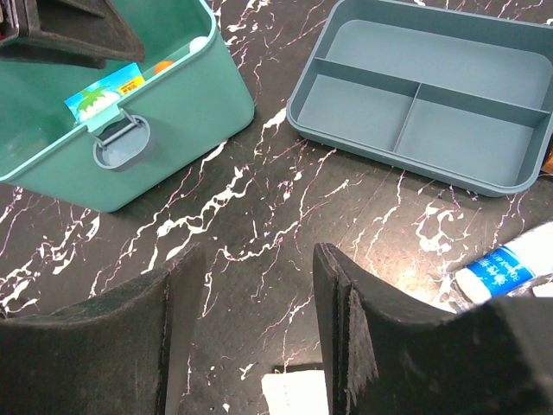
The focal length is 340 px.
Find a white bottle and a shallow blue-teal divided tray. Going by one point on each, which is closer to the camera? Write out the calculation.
White bottle: at (523, 259), depth ≈ 24.6 cm
Shallow blue-teal divided tray: at (438, 94), depth ≈ 30.7 cm
Comparison: 24.6 < 30.7
Closer: white bottle
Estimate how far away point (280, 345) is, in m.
0.30
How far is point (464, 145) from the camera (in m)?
0.30
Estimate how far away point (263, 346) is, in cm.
30.0
